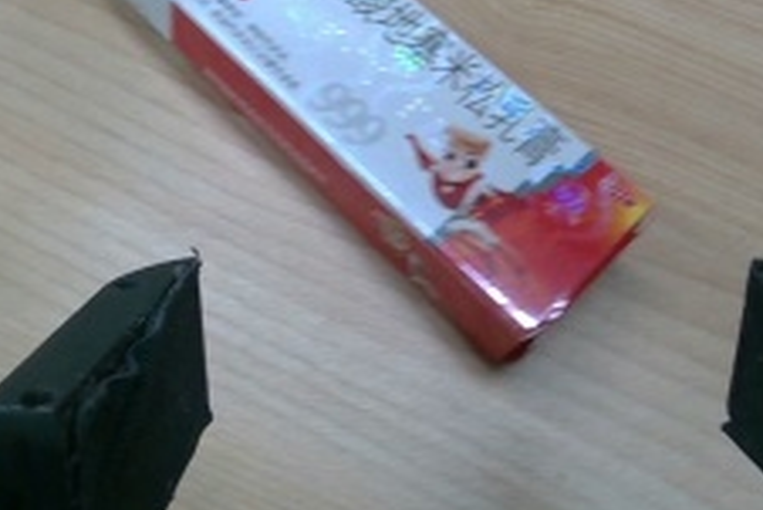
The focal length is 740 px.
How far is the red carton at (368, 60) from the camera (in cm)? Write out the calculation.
Physical size ≈ 4.3 cm
Edge pixels: (283, 147), (421, 8)
Size in the image = sqrt((421 - 283)^2 + (147 - 8)^2) = 196 px
Depth = focal length * physical size / size in the image = 740 * 4.3 / 196 = 16.2 cm
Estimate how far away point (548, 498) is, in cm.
14.9
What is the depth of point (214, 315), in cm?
15.7
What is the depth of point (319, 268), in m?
0.162
